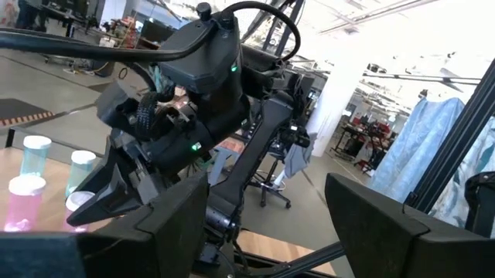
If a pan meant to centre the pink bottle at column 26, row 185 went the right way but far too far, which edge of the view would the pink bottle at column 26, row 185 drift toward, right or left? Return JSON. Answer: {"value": "right"}
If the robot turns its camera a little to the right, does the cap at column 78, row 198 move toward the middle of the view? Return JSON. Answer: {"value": "no"}
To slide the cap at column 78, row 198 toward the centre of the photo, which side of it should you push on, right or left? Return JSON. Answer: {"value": "left"}
